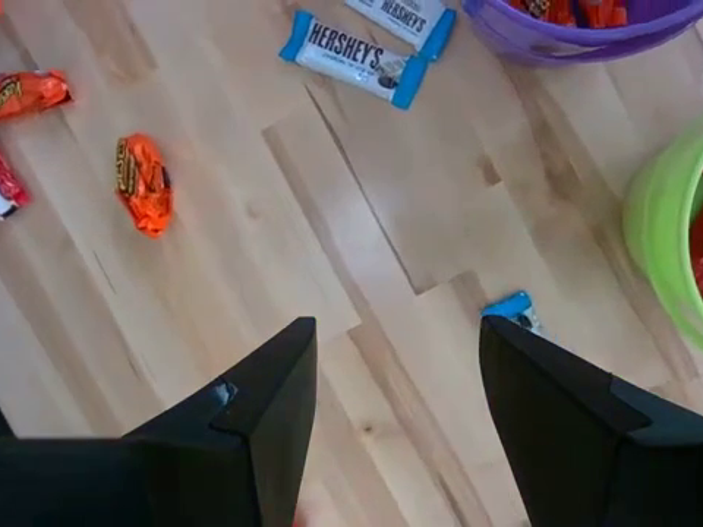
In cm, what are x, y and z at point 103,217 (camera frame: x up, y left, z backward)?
(3.6, 19.2, -37.3)

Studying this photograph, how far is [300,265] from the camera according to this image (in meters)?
0.350

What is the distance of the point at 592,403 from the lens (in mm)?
67

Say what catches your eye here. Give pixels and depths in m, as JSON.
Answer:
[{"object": "green basket", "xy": [674, 278], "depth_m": 0.208}]

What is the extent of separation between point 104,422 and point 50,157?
0.217 meters

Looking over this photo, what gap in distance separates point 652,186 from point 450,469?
0.774ft

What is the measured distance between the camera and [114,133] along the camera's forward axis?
1.189ft

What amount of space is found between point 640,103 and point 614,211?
70mm

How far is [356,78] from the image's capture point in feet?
1.044

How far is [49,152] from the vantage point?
37.5 centimetres

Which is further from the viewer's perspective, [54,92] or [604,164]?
[54,92]

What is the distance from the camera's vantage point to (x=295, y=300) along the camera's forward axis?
1.161 feet

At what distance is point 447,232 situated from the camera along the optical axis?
328 millimetres

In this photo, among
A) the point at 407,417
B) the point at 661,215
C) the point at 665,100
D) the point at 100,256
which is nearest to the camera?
the point at 661,215

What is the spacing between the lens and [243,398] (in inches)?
2.65

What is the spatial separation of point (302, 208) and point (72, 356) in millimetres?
231

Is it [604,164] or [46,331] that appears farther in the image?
[46,331]

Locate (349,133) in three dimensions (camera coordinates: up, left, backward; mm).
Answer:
(90, 1, -331)
